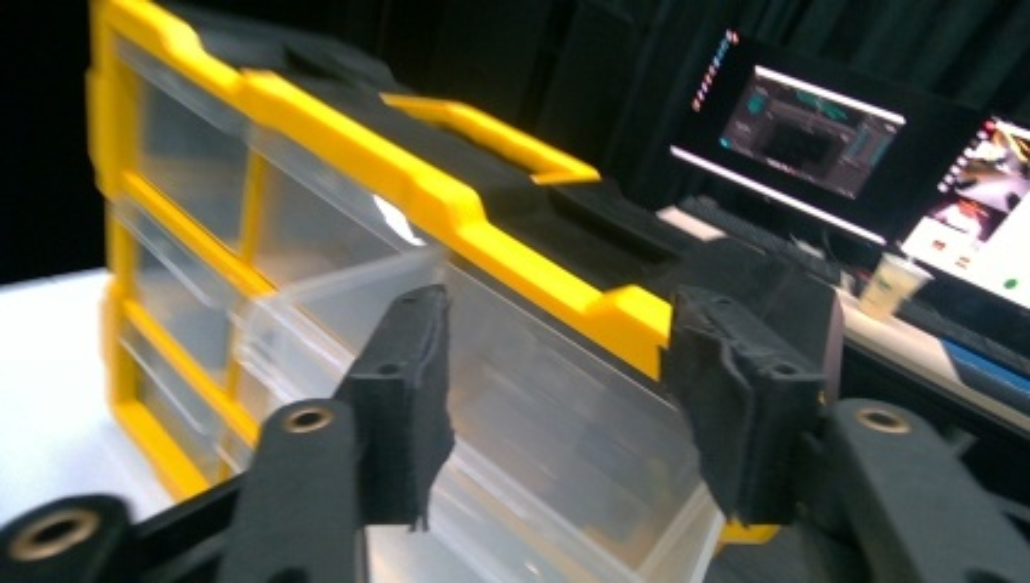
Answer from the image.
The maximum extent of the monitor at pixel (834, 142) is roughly 62.7 centimeters.
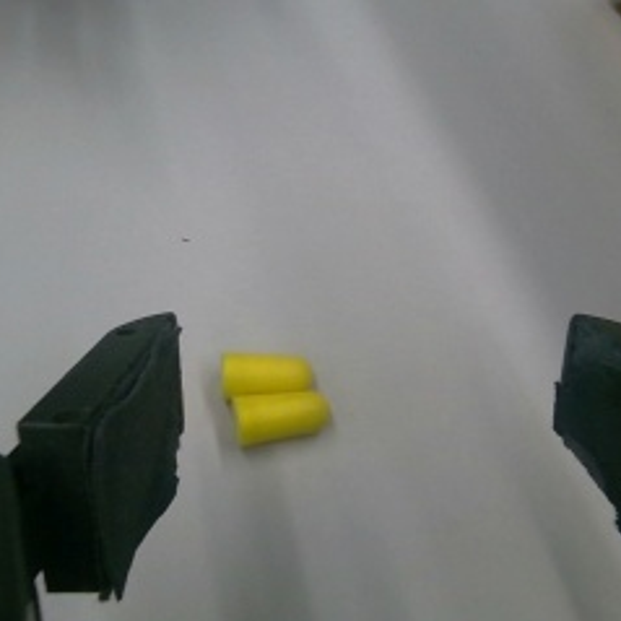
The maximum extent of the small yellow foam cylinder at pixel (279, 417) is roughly 2.4 centimeters.
